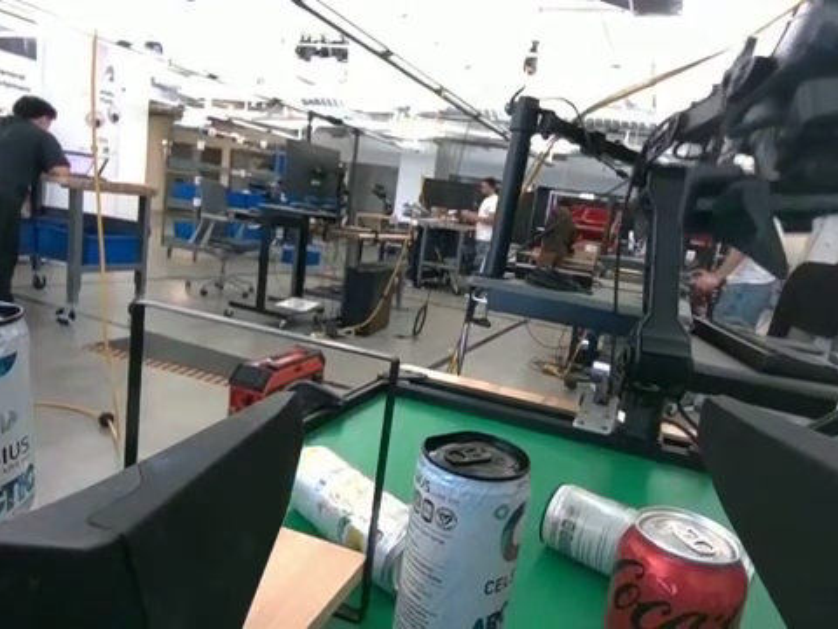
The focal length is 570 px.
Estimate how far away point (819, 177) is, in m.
0.428
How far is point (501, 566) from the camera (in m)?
0.264
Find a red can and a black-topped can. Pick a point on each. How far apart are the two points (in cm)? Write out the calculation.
Red can: pixel (678, 579), depth ≈ 27.5 cm
Black-topped can: pixel (472, 465), depth ≈ 26.4 cm
Gap across the image ≈ 11.7 cm
Depth gap = 27.5 - 26.4 = 1.1 cm
Distance = √(gap across the image² + depth gap²) = √(11.7² + 1.1²) = 11.8 cm
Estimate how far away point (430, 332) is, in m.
4.771
